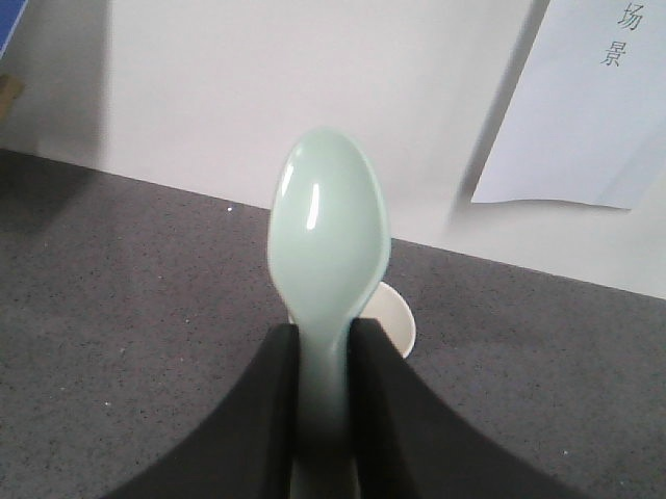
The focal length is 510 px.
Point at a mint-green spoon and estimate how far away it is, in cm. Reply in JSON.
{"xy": [329, 236], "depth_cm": 12.0}
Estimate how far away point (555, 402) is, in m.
0.468
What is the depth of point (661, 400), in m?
0.484
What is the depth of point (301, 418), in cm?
10.4
